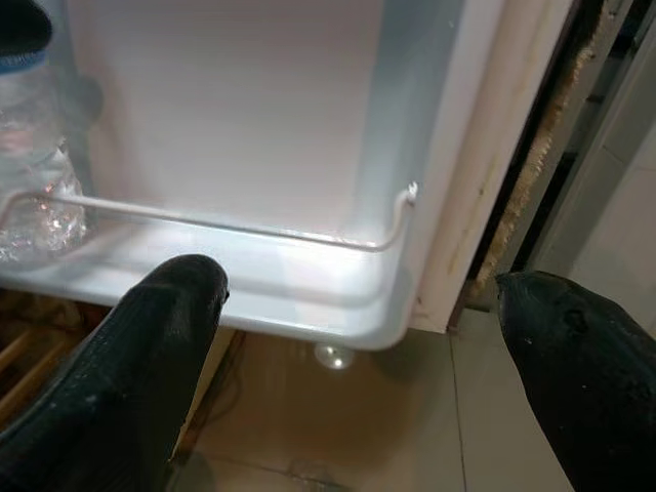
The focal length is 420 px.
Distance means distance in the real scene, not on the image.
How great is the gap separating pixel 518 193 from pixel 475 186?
0.069 metres

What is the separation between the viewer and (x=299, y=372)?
943mm

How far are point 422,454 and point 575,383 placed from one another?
2.891 ft

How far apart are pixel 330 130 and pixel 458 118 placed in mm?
85

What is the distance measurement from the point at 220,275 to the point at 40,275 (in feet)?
0.643

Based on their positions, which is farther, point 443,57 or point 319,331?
point 319,331

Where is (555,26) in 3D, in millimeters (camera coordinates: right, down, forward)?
(84, -80, 152)

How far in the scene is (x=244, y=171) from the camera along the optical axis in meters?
0.243

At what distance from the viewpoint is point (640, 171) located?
797mm

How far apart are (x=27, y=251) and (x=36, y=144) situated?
0.204 ft

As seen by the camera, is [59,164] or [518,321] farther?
[59,164]

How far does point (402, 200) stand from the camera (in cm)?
17.2

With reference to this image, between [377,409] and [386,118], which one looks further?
[377,409]

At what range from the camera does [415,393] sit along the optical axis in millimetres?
930

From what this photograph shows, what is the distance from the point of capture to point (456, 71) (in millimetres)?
146

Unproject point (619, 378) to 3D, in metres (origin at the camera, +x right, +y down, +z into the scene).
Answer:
(0.045, 0.021, 0.063)

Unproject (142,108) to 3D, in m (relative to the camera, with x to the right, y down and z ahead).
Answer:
(-0.104, -0.075, 0.232)

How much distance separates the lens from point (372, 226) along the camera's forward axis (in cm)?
24.1

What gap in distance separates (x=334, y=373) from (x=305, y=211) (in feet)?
2.520

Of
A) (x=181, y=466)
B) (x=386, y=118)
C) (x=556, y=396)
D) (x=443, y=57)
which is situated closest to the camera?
(x=556, y=396)

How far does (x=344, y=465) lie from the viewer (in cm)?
82.0

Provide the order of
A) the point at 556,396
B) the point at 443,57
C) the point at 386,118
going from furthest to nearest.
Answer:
the point at 386,118, the point at 443,57, the point at 556,396

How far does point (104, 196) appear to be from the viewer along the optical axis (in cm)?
26.6
